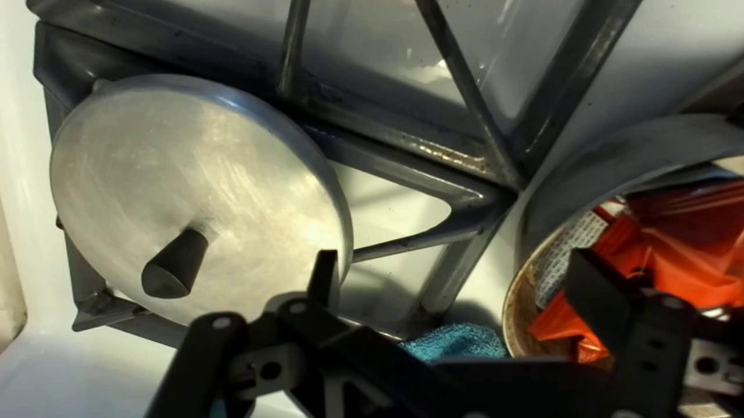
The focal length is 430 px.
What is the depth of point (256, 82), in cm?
21.3
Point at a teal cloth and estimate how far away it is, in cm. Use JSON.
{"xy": [458, 341], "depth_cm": 26.1}
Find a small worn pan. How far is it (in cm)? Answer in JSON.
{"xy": [520, 308], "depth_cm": 20.0}
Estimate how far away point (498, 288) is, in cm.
27.4
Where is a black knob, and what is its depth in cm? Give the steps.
Position in the image: (174, 264)
Opposite edges: (160, 297), (187, 228)
Size in the image = √((187 - 160)² + (297 - 228)²) = 74 px
Physical size ≈ 3.6 cm
Distance from the camera = focal length × physical size / size in the image = 430 × 3.6 / 74 = 20.9 cm
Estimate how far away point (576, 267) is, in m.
0.15
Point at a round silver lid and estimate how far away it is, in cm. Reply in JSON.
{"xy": [232, 174], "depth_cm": 19.5}
